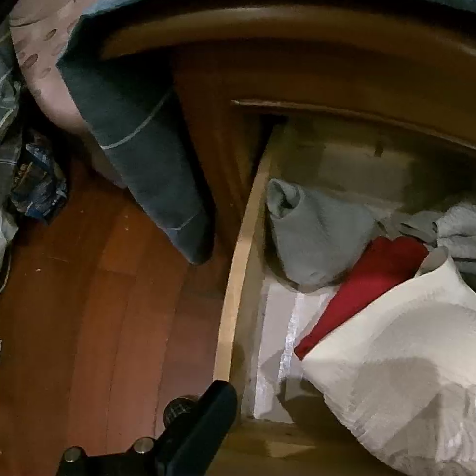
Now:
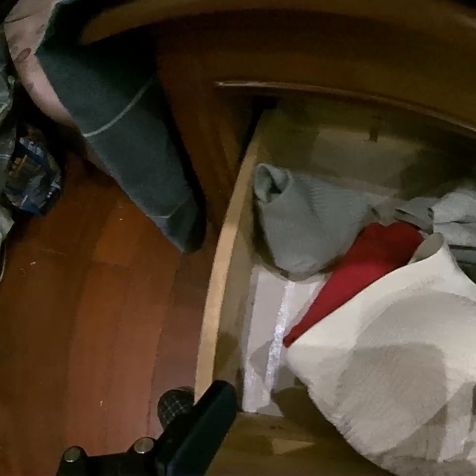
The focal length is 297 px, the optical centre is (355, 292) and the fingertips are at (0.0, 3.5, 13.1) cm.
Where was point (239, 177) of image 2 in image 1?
[252, 192]
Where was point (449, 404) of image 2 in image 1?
[454, 408]
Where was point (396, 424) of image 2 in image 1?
[405, 426]
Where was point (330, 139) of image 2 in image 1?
[336, 154]
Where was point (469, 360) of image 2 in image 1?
[472, 366]
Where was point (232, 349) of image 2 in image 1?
[244, 359]
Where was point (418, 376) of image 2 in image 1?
[425, 381]
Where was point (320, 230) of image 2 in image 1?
[330, 243]
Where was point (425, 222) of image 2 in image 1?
[429, 235]
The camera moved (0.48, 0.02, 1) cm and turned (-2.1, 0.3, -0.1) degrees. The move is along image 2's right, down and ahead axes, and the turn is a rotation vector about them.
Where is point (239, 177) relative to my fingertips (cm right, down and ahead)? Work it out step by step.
In image 1: (252, 192)
Lens distortion: too large to triangulate
Estimated depth: about 17.6 cm
Right of the camera: about -7.7 cm
Down from the camera: about -7.6 cm
Offset = (right, down, depth) - fingertips = (-7.7, -7.6, 17.6) - (0.0, 3.5, 13.1) = (-7.7, -11.1, 4.5) cm
Would closing now pinch that exact spot? no
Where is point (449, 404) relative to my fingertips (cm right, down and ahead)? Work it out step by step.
In image 1: (454, 408)
Lens distortion: too large to triangulate
Estimated depth: about 11.4 cm
Right of the camera: about 3.9 cm
Down from the camera: about 4.7 cm
Offset = (right, down, depth) - fingertips = (3.9, 4.7, 11.4) - (0.0, 3.5, 13.1) = (3.9, 1.2, -1.7) cm
Would closing now pinch that exact spot? maybe
